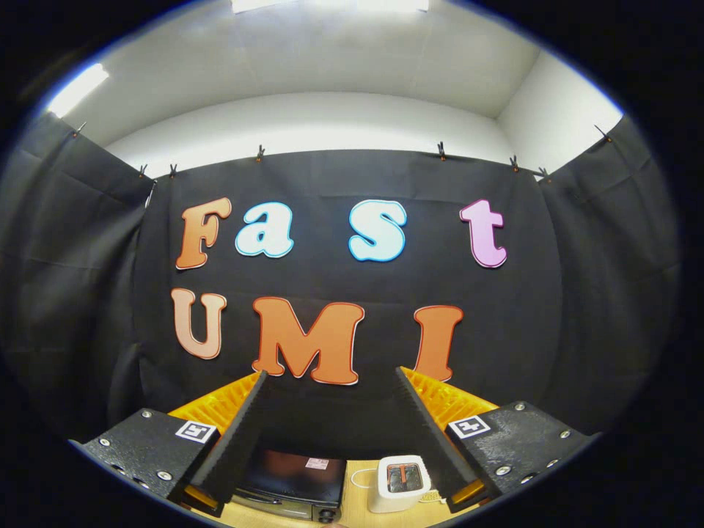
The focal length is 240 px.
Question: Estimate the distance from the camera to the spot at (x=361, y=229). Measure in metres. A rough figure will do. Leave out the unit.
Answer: 0.79

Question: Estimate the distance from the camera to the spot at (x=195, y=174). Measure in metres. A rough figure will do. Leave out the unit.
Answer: 0.96

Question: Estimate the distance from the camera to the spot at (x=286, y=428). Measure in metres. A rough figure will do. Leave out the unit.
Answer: 0.61

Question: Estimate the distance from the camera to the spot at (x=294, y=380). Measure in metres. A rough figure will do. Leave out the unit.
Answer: 0.66

